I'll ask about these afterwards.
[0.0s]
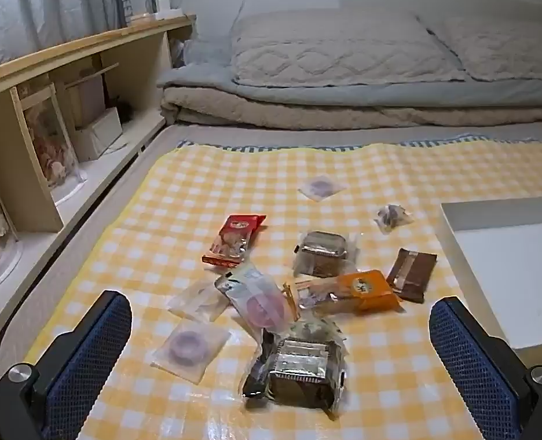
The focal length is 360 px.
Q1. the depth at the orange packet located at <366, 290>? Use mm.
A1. 404 mm

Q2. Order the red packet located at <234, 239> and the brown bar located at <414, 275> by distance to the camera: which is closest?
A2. the brown bar

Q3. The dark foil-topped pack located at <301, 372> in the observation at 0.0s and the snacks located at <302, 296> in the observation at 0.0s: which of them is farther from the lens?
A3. the snacks

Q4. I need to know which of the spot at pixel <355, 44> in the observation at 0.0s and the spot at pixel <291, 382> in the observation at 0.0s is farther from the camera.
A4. the spot at pixel <355, 44> in the observation at 0.0s

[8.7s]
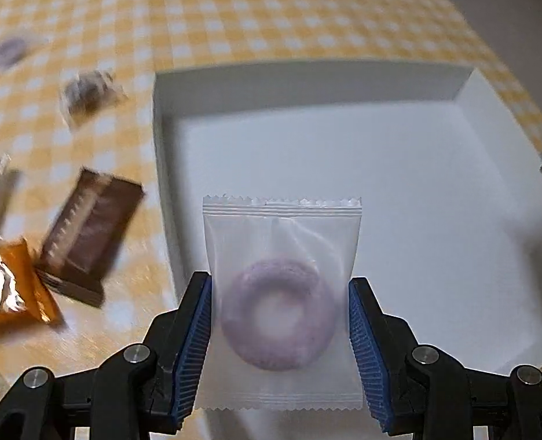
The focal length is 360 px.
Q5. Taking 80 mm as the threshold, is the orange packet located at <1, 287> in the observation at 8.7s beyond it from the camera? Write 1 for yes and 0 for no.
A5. 1

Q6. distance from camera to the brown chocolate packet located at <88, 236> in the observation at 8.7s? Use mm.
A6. 198 mm

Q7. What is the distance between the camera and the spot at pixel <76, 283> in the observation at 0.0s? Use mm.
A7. 424 mm

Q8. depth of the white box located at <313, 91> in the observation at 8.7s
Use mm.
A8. 258 mm

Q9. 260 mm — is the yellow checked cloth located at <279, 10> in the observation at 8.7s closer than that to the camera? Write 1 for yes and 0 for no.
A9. 0

